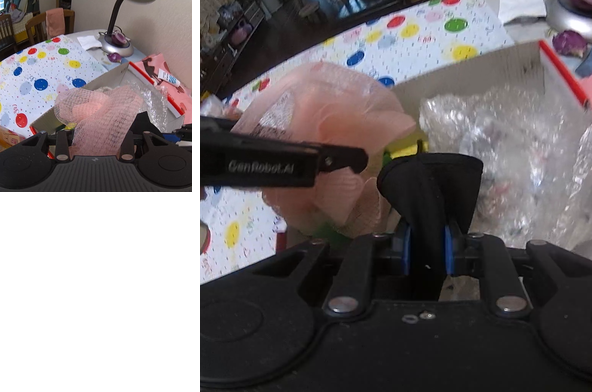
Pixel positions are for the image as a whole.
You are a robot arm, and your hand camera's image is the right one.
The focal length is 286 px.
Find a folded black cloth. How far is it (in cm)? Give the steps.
Location: (431, 180)
Endpoints: (411, 291), (434, 152)
Size in pixels = sqrt((434 - 411)**2 + (291 - 152)**2) = 141 px
Real size ~ 6.5 cm
Depth = focal length * real size / size in pixels = 286 * 6.5 / 141 = 13.2 cm
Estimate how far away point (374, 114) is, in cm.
19.0
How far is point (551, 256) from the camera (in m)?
0.08
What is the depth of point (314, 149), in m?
0.14
